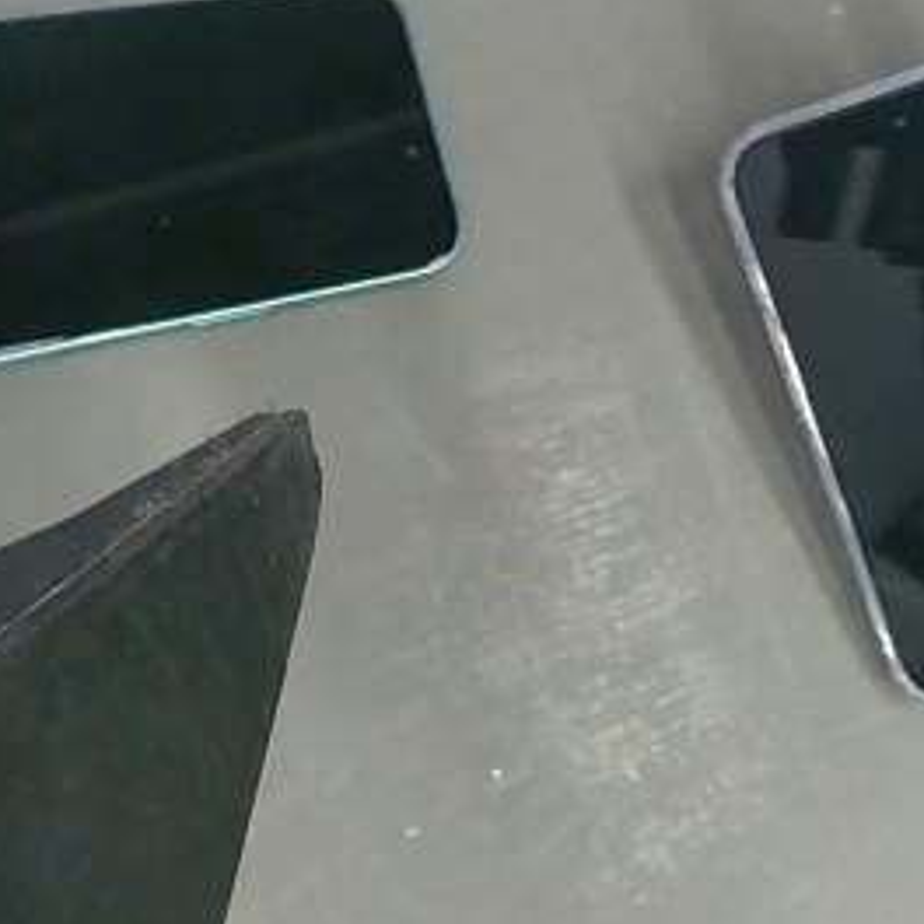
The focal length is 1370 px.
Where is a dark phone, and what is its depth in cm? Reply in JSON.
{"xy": [57, 183], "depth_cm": 27.8}
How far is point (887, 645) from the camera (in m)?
0.34
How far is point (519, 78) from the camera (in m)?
0.34
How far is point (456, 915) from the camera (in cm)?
28.4
